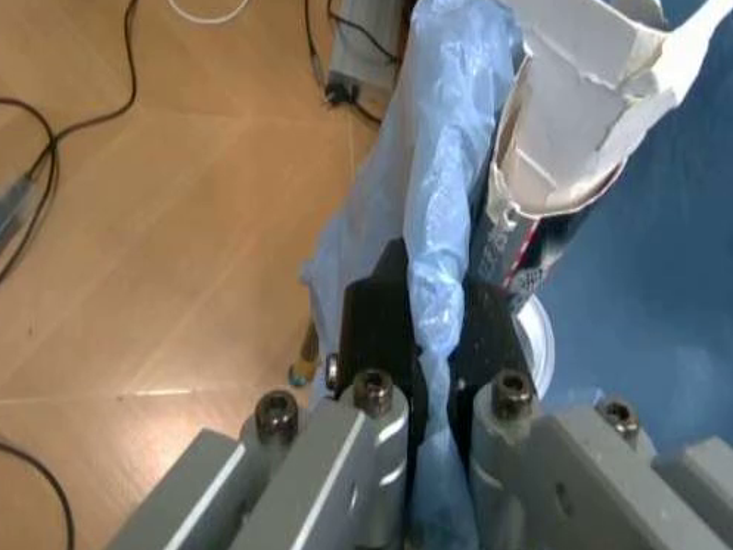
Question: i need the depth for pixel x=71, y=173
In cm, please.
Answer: approx. 84.9 centimetres

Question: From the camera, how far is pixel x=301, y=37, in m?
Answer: approx. 1.029 metres

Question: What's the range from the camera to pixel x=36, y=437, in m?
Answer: approx. 0.734 metres

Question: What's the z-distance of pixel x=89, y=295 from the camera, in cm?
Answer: approx. 80.3 centimetres

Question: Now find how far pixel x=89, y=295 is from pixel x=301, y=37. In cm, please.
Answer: approx. 56.9 centimetres

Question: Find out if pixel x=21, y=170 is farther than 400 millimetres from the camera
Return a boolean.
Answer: true

